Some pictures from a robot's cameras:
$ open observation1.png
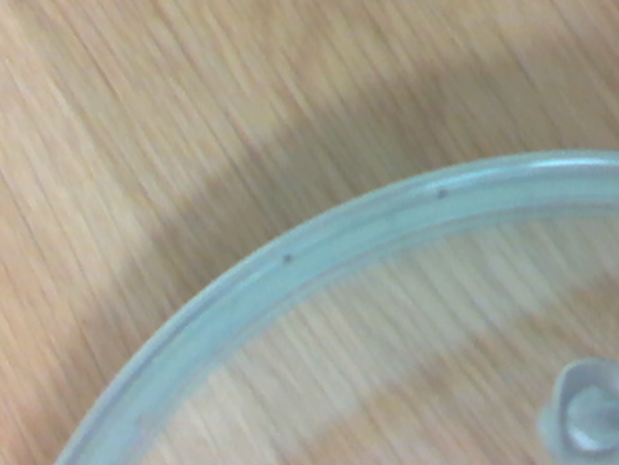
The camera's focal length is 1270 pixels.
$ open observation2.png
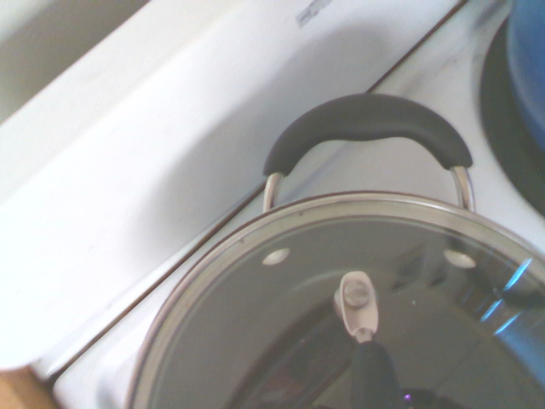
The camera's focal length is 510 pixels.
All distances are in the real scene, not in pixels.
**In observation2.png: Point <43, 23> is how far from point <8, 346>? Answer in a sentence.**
My estimate is 8.4 inches.

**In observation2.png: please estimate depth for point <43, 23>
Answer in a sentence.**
That's 13.8 inches.

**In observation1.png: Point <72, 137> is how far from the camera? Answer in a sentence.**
Point <72, 137> sits about 8.0 inches away.

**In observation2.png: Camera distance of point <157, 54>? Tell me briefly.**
Close to 9.1 inches.

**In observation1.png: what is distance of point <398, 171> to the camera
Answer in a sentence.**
The camera is 7.8 inches from point <398, 171>.

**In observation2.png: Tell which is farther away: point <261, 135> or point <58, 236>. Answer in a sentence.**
It's point <261, 135>.

